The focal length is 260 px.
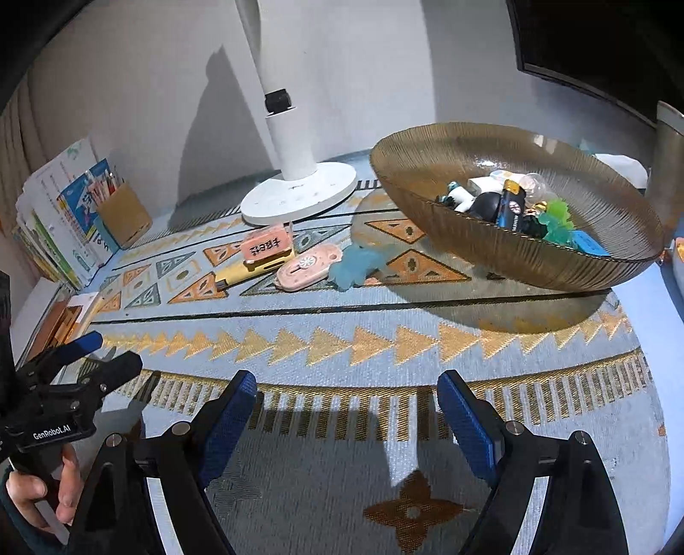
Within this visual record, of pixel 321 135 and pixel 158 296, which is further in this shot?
pixel 321 135

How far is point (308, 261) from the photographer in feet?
0.678

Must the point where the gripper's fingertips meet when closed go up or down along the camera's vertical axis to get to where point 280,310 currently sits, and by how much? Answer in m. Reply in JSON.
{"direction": "up", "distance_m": 0.030}

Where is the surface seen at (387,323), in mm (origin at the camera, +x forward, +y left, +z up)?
(166, -27, -14)

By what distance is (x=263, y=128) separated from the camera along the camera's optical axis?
34.0 cm

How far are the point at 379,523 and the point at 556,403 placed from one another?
0.112 meters

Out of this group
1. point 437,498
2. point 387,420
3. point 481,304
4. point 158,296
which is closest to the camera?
point 437,498

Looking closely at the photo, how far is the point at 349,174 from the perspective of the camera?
303 millimetres

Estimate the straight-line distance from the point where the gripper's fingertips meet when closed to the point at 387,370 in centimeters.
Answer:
2.7

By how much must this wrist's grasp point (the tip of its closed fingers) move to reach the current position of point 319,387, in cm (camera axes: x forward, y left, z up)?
(1.6, 1.5, -1.2)

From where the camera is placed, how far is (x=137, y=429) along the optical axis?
13.9 centimetres

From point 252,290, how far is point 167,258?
19.8 centimetres

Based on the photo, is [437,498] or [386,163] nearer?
[437,498]

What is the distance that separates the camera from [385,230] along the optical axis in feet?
0.769

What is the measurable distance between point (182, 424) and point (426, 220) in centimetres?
14.8

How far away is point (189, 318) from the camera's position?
210 mm

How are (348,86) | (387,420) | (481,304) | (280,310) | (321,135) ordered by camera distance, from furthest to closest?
(321,135) > (348,86) > (280,310) > (481,304) > (387,420)

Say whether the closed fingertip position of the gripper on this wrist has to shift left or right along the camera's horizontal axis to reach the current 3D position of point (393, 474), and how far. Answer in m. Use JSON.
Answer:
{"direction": "right", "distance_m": 0.022}

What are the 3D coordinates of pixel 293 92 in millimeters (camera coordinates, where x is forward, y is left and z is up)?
(292, 74, 308)

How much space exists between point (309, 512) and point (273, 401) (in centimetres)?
6.9

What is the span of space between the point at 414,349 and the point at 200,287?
0.209m

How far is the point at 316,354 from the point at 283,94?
311 millimetres

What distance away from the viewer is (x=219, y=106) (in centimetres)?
30.5

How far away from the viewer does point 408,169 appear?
23.7cm

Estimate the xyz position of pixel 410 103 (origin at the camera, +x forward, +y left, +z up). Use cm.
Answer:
(29.2, -9.4, 28.6)

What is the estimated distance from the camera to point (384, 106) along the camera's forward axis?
0.992ft

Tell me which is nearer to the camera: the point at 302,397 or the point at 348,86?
the point at 302,397
